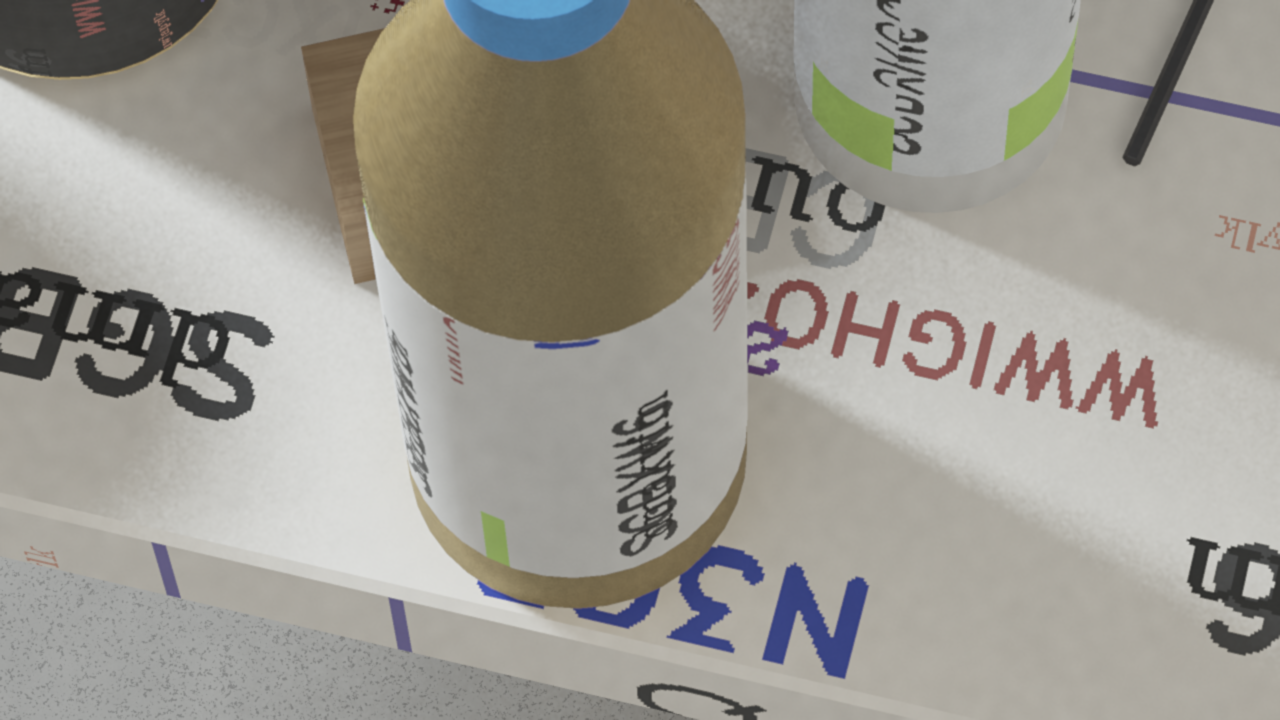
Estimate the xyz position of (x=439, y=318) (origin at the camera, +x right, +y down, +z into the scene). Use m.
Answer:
(-0.033, -0.007, 0.768)

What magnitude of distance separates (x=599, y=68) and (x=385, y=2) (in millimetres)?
206

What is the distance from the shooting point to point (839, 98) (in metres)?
0.873

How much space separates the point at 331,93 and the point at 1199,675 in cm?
19.7

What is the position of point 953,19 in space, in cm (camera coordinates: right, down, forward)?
(5.6, -6.1, 83.1)

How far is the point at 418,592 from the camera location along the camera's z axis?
0.867 metres

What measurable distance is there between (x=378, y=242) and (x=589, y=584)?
0.358 feet

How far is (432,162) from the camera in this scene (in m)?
0.738

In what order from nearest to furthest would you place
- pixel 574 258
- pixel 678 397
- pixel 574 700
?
1. pixel 574 258
2. pixel 678 397
3. pixel 574 700

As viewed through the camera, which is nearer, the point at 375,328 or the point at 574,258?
the point at 574,258

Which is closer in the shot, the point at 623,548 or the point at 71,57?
the point at 623,548

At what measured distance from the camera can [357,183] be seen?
0.876 metres

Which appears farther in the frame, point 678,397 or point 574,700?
point 574,700

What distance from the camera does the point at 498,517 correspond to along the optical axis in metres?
0.833

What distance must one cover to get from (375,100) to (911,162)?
0.160 m

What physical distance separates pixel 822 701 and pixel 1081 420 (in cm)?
7.4

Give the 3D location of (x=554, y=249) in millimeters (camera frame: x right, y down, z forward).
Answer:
(-14, -18, 740)

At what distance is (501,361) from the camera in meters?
0.771

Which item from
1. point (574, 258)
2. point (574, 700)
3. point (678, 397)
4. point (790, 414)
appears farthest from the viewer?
point (574, 700)

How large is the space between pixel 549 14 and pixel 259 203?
21.2cm

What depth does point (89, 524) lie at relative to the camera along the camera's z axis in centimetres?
87.6

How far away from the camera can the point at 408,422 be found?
83.2cm

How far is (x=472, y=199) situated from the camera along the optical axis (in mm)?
737
